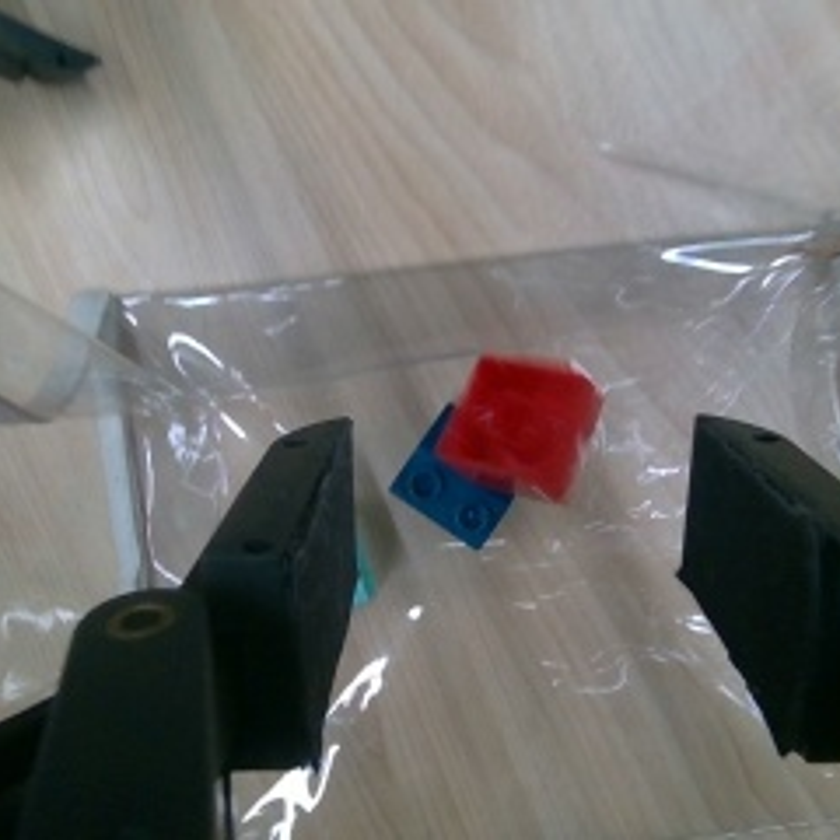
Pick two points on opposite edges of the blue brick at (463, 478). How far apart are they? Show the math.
Actual size ≈ 3.1 cm
Edges: (418, 447), (507, 509)
Size in the image = √((507 − 418)² + (509 − 447)²) = 108 px
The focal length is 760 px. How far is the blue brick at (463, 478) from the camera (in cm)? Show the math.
Distance = focal length × actual size / size in the image = 760 × 3.1 / 108 = 21.8 cm
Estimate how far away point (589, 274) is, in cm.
24.4
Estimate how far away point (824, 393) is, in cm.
24.6
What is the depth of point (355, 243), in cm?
24.3
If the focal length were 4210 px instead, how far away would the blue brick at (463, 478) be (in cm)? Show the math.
Distance = focal length × actual size / size in the image = 4210 × 3.1 / 108 = 120.8 cm
